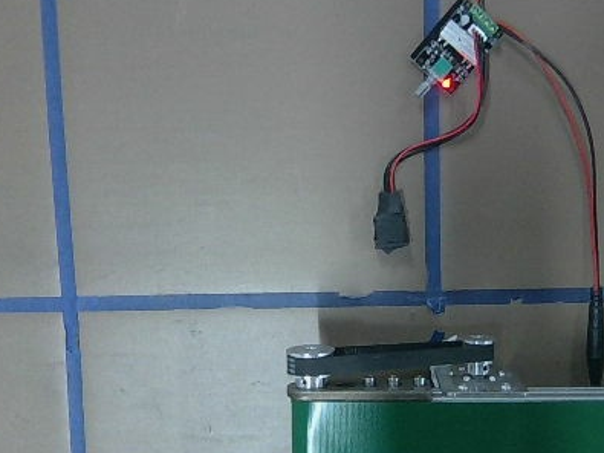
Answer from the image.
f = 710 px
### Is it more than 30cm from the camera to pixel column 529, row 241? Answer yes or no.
yes

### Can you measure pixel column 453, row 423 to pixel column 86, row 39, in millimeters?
approximately 327mm

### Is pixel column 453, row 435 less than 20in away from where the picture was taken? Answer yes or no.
yes

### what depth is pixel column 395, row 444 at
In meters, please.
approximately 0.387m

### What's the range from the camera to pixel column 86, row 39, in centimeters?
approximately 47.1cm

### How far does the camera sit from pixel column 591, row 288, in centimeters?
approximately 44.2cm

